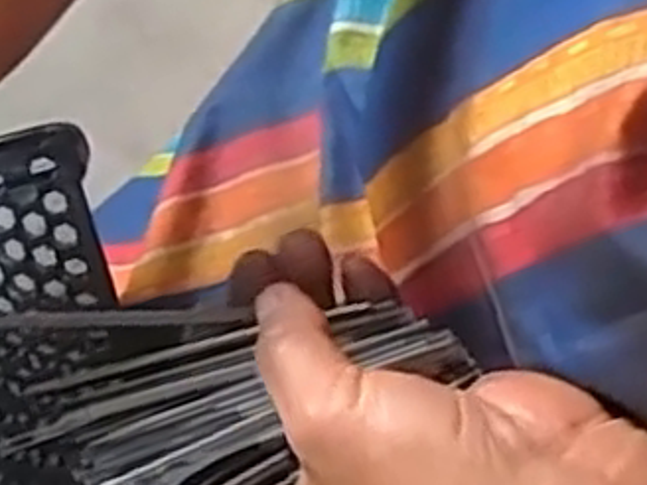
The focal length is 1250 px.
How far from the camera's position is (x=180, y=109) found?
108.4 centimetres

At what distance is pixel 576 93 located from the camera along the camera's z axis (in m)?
0.313

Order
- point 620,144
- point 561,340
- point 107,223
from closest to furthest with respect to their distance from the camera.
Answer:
1. point 620,144
2. point 561,340
3. point 107,223

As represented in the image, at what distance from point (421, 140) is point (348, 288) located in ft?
0.167

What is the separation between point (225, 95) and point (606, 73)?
219 mm

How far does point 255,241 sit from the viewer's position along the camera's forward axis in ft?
1.585

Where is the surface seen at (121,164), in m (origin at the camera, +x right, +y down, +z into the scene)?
(-0.174, -0.068, 1.069)

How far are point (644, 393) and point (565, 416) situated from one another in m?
0.020

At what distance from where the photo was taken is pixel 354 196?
0.465 metres

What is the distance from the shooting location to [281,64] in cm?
49.7

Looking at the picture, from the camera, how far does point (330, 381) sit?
1.059ft

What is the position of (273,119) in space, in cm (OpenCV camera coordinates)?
(-2.0, -4.8, 49.1)

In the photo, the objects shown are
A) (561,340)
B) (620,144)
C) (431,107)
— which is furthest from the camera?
(431,107)

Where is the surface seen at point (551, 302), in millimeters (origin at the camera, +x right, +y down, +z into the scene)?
(58, 16, 330)

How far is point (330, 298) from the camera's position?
1.243ft

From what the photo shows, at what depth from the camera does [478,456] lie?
30.6cm

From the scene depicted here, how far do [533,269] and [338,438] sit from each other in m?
0.069

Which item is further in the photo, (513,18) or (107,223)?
(107,223)

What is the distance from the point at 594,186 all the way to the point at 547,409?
60mm

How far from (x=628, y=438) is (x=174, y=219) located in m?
0.225

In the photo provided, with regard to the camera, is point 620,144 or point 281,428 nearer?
point 620,144

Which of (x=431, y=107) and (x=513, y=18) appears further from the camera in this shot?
(x=431, y=107)

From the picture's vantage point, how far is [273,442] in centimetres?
33.7
